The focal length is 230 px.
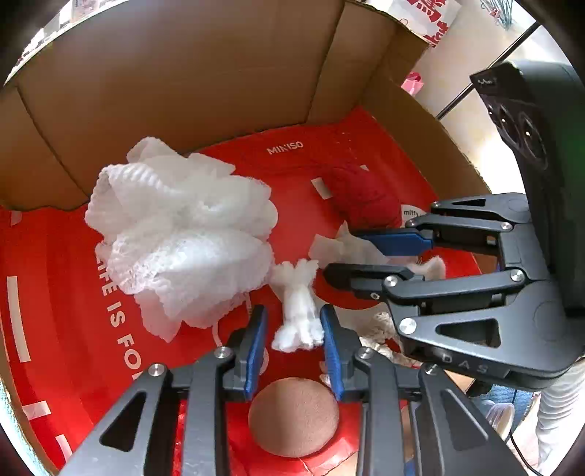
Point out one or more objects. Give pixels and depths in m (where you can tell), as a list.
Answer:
- white wad [298, 307]: 0.108 m
- red box floor [55, 300]

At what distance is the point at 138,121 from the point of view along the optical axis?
0.104 m

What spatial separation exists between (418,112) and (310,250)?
0.158 metres

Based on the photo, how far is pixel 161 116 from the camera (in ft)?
0.370

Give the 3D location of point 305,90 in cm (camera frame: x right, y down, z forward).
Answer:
(1.1, -13.9, 15.4)

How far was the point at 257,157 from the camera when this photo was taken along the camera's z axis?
0.566 ft

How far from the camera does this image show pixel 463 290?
0.069 metres

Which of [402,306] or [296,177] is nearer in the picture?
[402,306]

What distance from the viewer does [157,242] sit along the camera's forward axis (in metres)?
0.069

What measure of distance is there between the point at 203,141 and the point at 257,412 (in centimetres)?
19.6

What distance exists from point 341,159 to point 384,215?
0.255ft

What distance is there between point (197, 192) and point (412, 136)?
192mm

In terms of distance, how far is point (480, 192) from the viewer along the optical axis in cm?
13.1

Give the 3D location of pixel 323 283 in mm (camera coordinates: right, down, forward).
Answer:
(20, 19, 148)

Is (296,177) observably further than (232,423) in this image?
Yes

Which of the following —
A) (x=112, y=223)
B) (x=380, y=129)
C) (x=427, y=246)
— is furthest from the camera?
(x=380, y=129)

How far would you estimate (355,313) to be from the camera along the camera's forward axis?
14.5 centimetres

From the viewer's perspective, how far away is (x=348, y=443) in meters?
0.107
